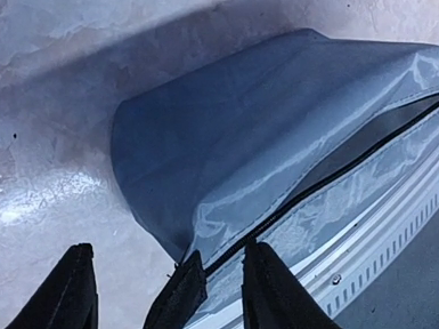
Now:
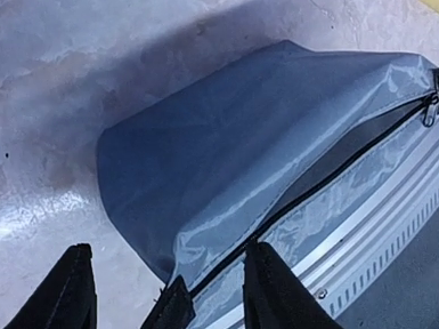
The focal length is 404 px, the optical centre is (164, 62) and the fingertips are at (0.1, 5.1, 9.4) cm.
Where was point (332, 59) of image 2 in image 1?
[357, 45]
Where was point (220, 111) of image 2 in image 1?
[241, 89]
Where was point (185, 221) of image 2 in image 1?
[206, 191]
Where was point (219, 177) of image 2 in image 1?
[242, 150]
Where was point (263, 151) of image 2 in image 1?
[289, 127]
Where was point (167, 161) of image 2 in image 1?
[185, 135]
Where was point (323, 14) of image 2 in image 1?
out of view
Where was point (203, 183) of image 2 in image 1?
[226, 155]
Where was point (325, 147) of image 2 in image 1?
[351, 131]
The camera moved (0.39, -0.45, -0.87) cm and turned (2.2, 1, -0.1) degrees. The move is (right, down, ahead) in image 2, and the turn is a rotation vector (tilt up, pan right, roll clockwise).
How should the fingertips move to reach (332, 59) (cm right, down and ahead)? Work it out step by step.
Match in image 1: (357, 45)
Lens distortion: too large to triangulate
Estimated depth: about 20.4 cm
Right of the camera: about 9.0 cm
Down from the camera: about -0.1 cm
From the fingertips = (right, down, depth) - fingertips = (9.0, -0.1, 20.4) - (0.1, 5.1, 9.4) = (8.9, -5.2, 11.0) cm
Between the fingers? no
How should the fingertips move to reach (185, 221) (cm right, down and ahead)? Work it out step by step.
Match in image 1: (206, 191)
Lens distortion: significant, but it mostly cancels in the depth
Corrected for the turn = (206, 191) rotated by (-2.2, -1, 0.1) degrees = (199, 208)
Disparity in x = 199 - 185 = 14 px
Pixels from centre = 199 - 164 = 35 px
Depth = (focal length * move right - pixels from centre * move ahead) / disparity = (404 * 0.39 - 35 * (-0.87)) / 14 = (157.56 - (-30.45)) / 14 = 188.01 / 14 = 13.4 cm
Right of the camera: about 0.7 cm
Down from the camera: about 5.5 cm
From the fingertips = (right, down, depth) - fingertips = (0.7, 5.5, 13.4) - (0.1, 5.1, 9.4) = (0.6, 0.4, 4.0) cm
Between the fingers? no
